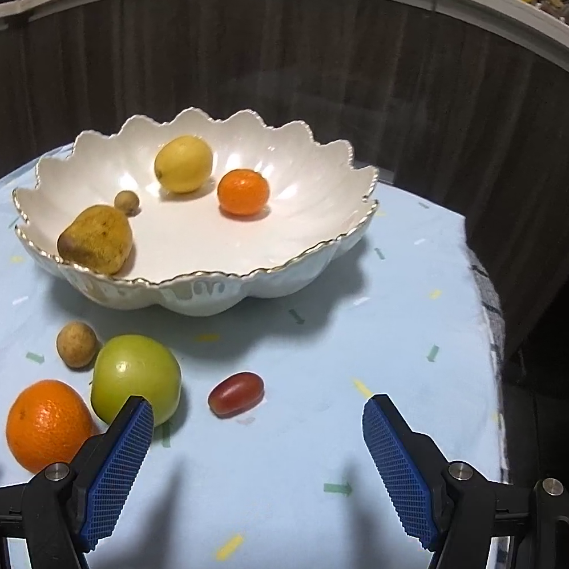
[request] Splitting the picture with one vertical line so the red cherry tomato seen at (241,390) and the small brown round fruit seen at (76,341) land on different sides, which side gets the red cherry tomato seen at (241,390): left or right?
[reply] right
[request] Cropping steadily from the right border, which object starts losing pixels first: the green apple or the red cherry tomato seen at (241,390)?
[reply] the red cherry tomato
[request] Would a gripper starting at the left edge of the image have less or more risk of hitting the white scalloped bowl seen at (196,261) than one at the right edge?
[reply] more
